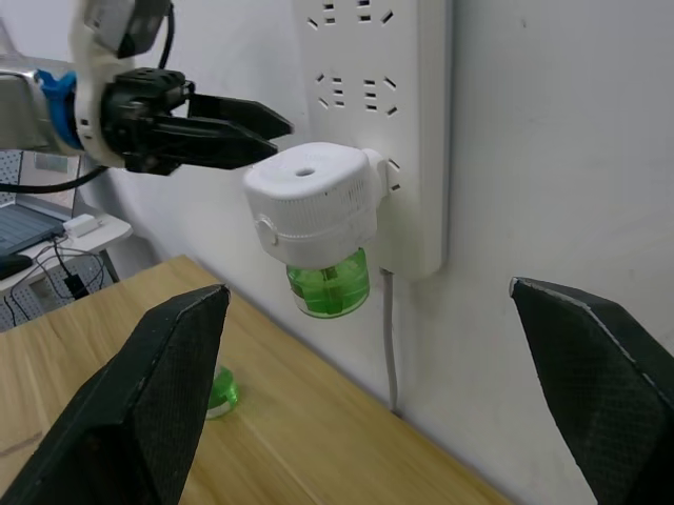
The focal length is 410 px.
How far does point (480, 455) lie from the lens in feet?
1.136

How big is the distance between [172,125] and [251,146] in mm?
48

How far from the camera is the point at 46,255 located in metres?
0.894

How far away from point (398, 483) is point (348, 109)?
29.4cm

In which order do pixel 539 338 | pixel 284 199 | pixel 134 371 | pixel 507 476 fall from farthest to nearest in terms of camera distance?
pixel 507 476 > pixel 284 199 > pixel 539 338 > pixel 134 371

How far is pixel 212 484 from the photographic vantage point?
1.144ft

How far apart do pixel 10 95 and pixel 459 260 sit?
0.926ft

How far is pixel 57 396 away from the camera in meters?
0.479

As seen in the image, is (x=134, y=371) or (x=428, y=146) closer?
(x=134, y=371)

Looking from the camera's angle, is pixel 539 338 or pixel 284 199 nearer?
pixel 539 338

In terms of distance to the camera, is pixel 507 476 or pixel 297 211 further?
pixel 507 476

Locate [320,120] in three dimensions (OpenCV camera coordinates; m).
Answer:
(-0.010, -0.076, 0.240)

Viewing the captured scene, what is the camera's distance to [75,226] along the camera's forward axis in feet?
2.985

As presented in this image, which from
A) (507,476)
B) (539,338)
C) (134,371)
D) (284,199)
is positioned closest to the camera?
(134,371)

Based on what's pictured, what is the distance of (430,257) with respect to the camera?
0.246 m

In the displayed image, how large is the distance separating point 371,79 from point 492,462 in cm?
31.6

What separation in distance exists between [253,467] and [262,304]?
9.42 inches

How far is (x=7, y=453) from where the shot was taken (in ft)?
1.385

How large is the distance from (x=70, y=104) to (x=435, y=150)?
21.2cm

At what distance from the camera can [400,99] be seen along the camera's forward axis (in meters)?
0.196

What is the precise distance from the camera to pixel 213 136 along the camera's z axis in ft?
0.733

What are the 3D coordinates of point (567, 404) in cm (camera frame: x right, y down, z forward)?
(4.6, 3.1, 8.1)

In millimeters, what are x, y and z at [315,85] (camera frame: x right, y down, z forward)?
(-13, -93, 230)
